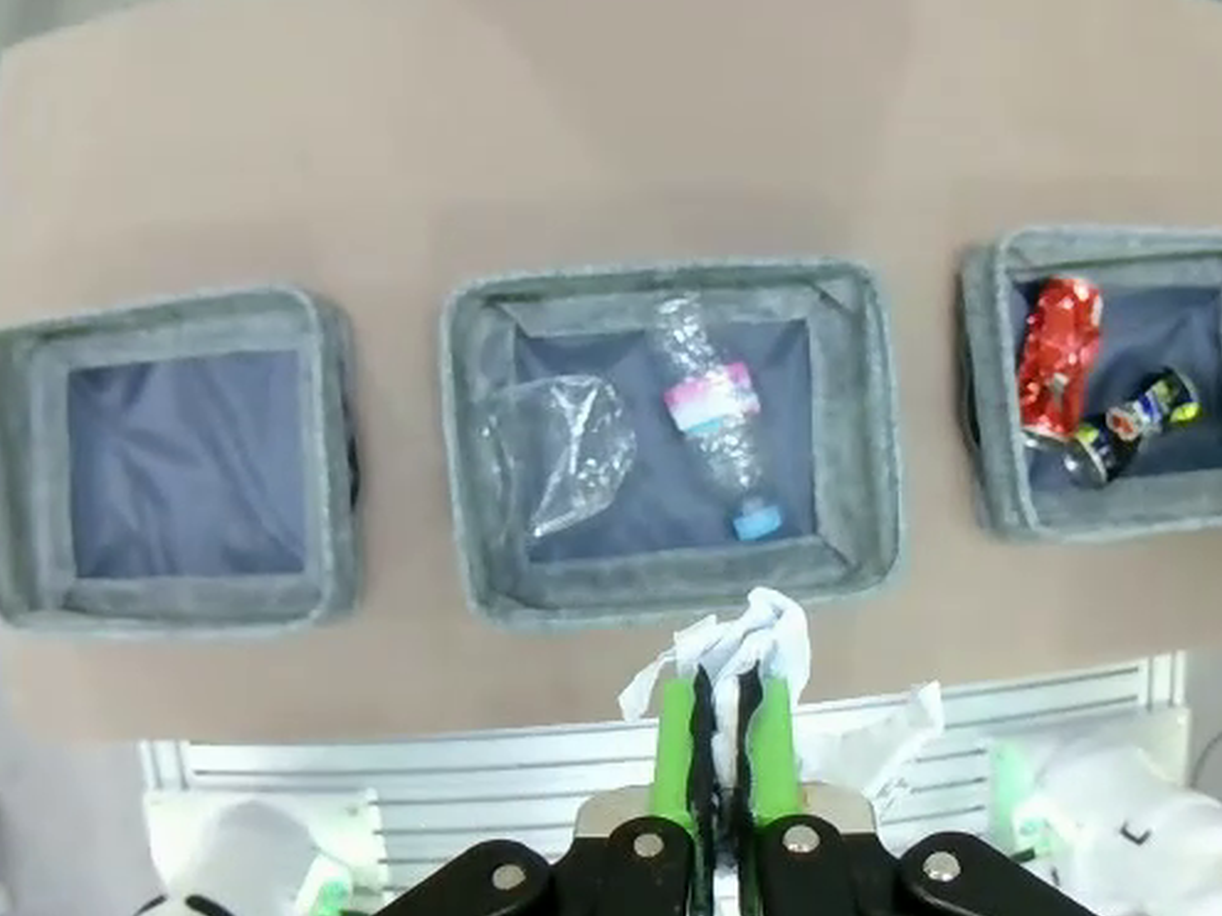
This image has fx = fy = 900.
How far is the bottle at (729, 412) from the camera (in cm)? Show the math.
Real span ≈ 5.5 cm
Edges: (682, 434), (759, 400)
Apparent span = √((759 − 682)² + (434 − 400)²) = 84 px
Distance from the camera = focal length × real span / apparent span = 900 × 5.5 / 84 = 58.9 cm
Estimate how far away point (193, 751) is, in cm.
74.3
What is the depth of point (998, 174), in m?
0.639
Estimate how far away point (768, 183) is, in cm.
62.5
